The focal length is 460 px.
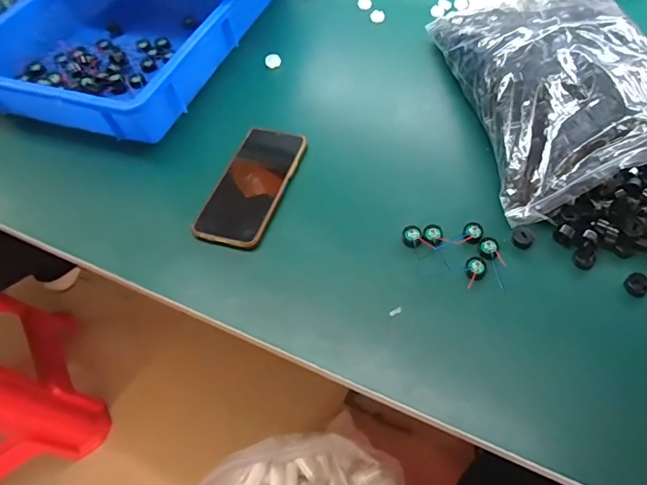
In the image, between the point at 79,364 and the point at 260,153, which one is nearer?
the point at 260,153

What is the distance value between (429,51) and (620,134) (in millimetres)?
312

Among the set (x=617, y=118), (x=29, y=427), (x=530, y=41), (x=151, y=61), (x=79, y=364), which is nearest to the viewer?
(x=617, y=118)

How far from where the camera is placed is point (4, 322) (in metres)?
1.088

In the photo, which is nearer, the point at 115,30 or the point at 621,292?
the point at 621,292

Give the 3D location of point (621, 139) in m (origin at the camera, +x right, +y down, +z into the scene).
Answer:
(0.294, -0.101, 0.407)

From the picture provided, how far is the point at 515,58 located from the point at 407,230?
0.774 feet

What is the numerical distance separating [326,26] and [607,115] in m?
0.456

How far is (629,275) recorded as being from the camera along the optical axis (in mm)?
418

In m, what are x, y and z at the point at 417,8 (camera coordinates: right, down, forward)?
(0.152, -0.377, 0.695)

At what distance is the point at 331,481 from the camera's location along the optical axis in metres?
0.676

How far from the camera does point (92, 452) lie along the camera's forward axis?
3.675 ft

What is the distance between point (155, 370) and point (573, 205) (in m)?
1.057

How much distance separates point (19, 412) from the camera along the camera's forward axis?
3.202ft

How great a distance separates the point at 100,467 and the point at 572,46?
4.013ft

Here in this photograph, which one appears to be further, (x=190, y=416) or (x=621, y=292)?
(x=190, y=416)

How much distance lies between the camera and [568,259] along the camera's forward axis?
1.469 ft

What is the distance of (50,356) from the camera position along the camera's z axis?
113.1cm

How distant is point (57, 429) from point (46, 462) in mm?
113

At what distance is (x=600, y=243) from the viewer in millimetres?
440

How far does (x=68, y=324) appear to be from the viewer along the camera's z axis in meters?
1.169

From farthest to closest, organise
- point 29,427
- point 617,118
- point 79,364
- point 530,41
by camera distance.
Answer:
point 79,364 > point 29,427 > point 530,41 > point 617,118

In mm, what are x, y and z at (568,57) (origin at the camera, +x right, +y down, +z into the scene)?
(272, -206, 460)
